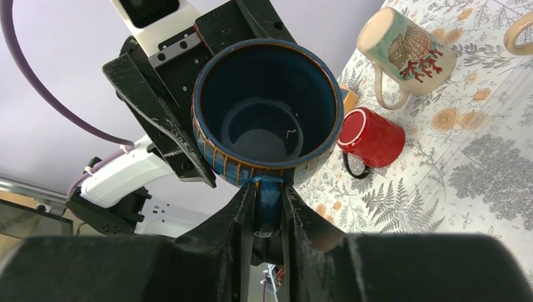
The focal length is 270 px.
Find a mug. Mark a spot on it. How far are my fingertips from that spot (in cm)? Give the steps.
Where the fingertips would meet: at (267, 187), depth ≈ 14.9 cm
Mug: at (406, 53), depth ≈ 41.3 cm
Ahead = object depth - fingertip depth = 41.3 - 14.9 = 26.4 cm
Right of the fingertips ≈ 21.1 cm
Down from the fingertips ≈ -17.2 cm
Straight-line distance = sqrt(ahead^2 + right^2 + down^2) = sqrt(26.4^2 + 21.1^2 + (-17.2)^2) = 37.9 cm
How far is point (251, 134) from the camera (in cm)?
17.8
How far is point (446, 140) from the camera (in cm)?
40.0
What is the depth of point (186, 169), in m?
0.211
